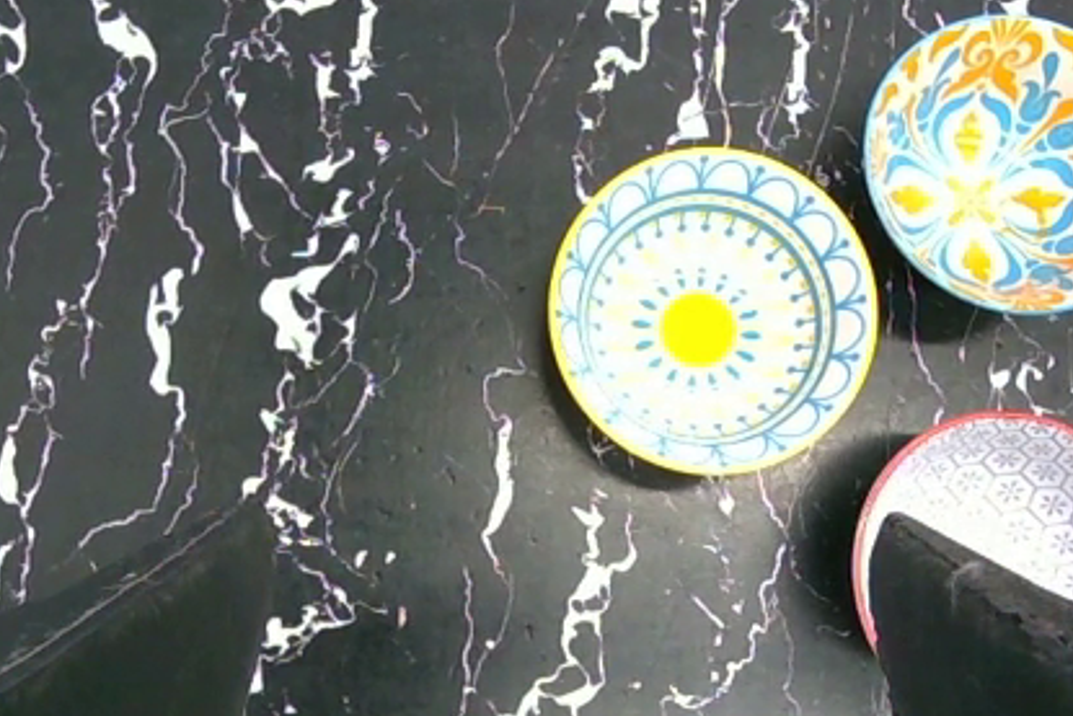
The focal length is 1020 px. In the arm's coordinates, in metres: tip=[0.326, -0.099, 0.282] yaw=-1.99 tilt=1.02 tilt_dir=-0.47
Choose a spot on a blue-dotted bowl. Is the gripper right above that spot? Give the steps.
Blue-dotted bowl: pixel (714, 301)
Spot straight below the gripper: (525, 539)
Error right in the picture: about 0.077 m
Error up in the picture: about 0.098 m
Picture right, in the arm's axes = (cos(yaw), sin(yaw)) = (cos(-1.99), sin(-1.99)) = (-0.407, -0.913)
Picture up, in the arm's axes = (-sin(yaw), cos(yaw)) = (0.913, -0.407)
Move = error right * picture right + error up * picture up = 0.077 * (-0.407, -0.913) + 0.098 * (0.913, -0.407) = (0.058, -0.110) m
Target = tip + move = (0.326, -0.099) + (0.058, -0.110) = (0.384, -0.209) m
Distance to move = sqrt(0.058^2 + (-0.110)^2) = 0.124 m
Lined up (within 0.02 m)? 0.124 >= 0.02, so no
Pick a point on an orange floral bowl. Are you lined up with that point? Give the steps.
Orange floral bowl: pixel (1019, 166)
Spot straight below the gripper: (525, 539)
Error right in the picture: about 0.209 m
Error up in the picture: about 0.159 m
Picture right, in the arm's axes = (cos(yaw), sin(yaw)) = (cos(-1.99), sin(-1.99)) = (-0.407, -0.913)
Picture up, in the arm's axes = (-sin(yaw), cos(yaw)) = (0.913, -0.407)
Move = error right * picture right + error up * picture up = 0.209 * (-0.407, -0.913) + 0.159 * (0.913, -0.407) = (0.060, -0.256) m
Target = tip + move = (0.326, -0.099) + (0.060, -0.256) = (0.386, -0.355) m
Distance to move = sqrt(0.060^2 + (-0.256)^2) = 0.263 m
Lined up (within 0.02 m)? 0.263 >= 0.02, so no
